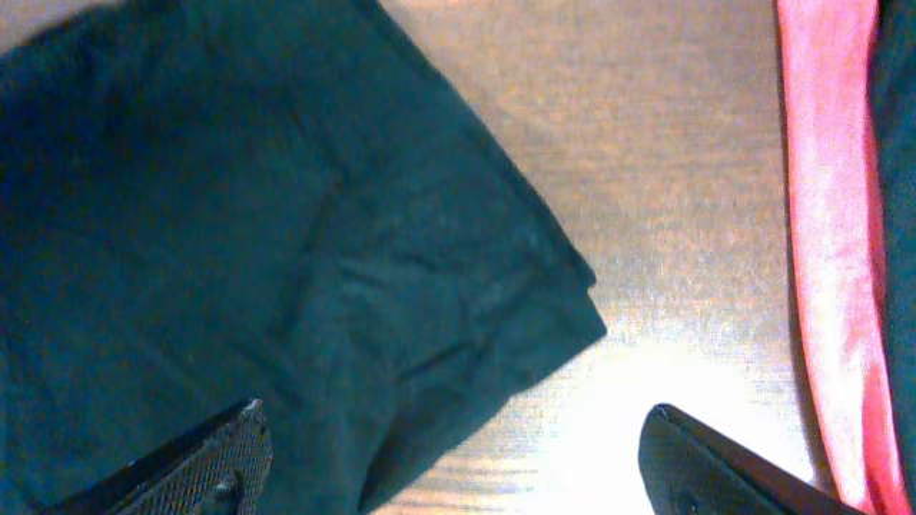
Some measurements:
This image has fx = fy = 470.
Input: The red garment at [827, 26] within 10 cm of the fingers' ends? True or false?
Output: False.
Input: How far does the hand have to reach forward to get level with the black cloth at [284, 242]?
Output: 16.5 cm.
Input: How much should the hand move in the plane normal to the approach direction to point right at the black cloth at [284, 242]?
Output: Left: 9.5 cm, down: 2.9 cm.
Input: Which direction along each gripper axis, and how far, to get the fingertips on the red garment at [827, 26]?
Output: Right: 19.0 cm, up: 8.0 cm, forward: 19.2 cm.
